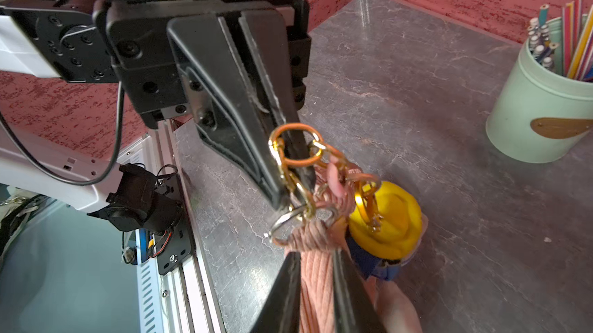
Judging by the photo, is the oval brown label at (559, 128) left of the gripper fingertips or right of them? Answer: Right
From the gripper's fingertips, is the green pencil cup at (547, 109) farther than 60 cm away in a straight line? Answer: No
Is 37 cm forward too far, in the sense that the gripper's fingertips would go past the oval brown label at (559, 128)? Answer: Yes
